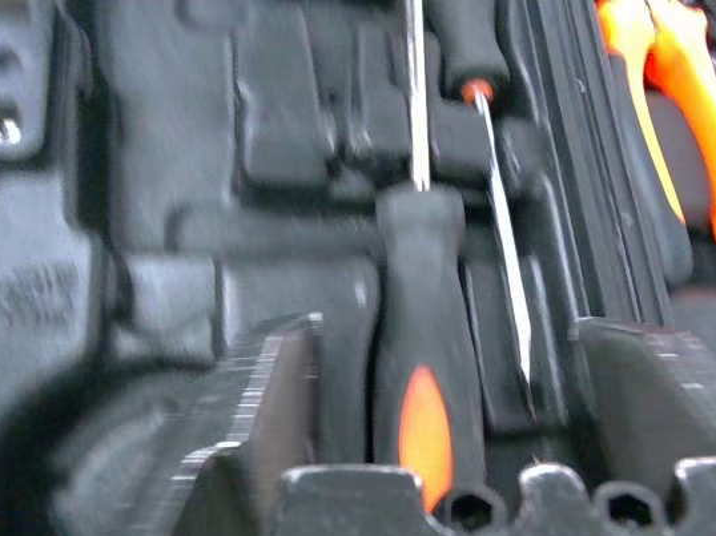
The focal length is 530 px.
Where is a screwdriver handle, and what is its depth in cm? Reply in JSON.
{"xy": [426, 428], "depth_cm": 11.0}
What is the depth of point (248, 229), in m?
0.132
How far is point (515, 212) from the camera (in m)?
0.146
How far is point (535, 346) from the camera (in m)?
0.134
